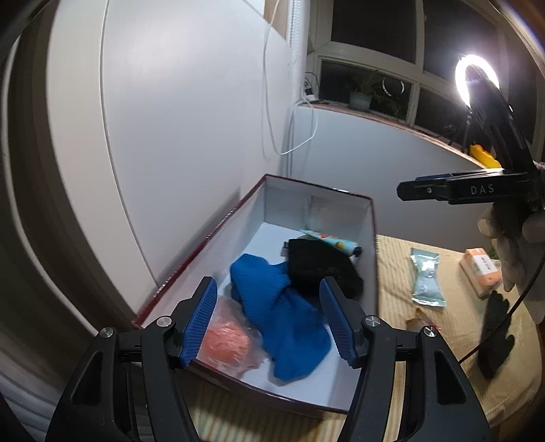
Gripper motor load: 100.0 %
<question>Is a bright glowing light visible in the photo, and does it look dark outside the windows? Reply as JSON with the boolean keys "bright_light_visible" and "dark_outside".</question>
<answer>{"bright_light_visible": true, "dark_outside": true}</answer>
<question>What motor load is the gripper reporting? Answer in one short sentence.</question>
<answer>The gripper motor load is 100.0 %.</answer>
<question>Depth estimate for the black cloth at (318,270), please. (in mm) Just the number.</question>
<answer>234</answer>
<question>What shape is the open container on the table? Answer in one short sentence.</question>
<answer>The open container is rectangular.</answer>
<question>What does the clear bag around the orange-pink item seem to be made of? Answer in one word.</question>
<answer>Plastic</answer>
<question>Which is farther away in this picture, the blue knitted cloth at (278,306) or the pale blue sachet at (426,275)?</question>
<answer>pale blue sachet</answer>
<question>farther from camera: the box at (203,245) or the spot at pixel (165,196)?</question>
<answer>box at (203,245)</answer>
